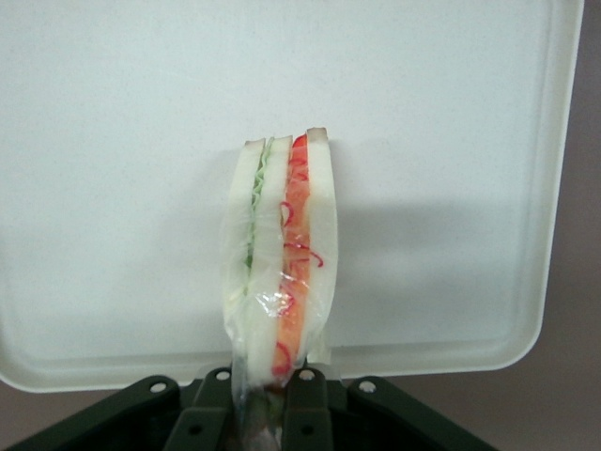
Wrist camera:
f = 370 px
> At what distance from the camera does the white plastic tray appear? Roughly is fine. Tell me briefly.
The camera is 222 mm from the white plastic tray.
